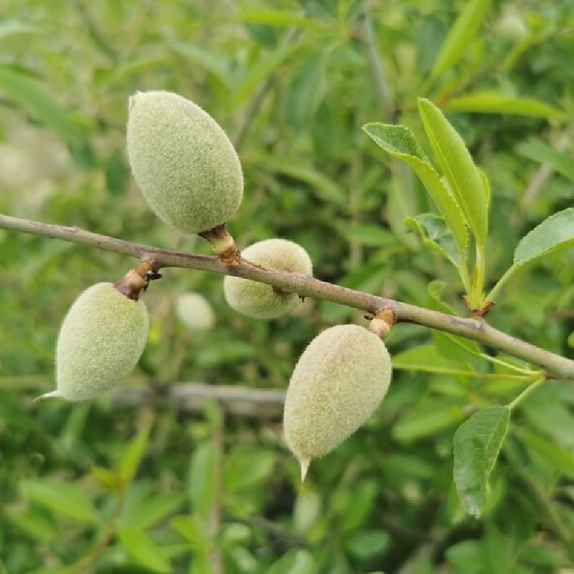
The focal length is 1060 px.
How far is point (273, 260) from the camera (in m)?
0.216
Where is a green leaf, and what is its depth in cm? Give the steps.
Pixel: (456, 168)
Opposite edges: (420, 97), (483, 244)
Apparent span = sqrt((483 - 420)^2 + (244 - 97)^2) = 160 px
Physical span: about 3.0 cm
Depth = focal length * physical span / apparent span = 1060 * 3.0 / 160 = 19.9 cm
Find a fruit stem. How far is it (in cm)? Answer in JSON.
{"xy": [138, 279], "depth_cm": 20.6}
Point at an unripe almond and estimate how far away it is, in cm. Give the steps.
Pixel: (333, 389)
Opposite edges: (302, 477), (368, 331)
Apparent span = sqrt((368 - 302)^2 + (477 - 331)^2) = 160 px
Physical span: about 3.0 cm
Depth = focal length * physical span / apparent span = 1060 * 3.0 / 160 = 19.9 cm
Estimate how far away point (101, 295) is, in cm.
20.6
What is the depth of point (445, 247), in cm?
21.5
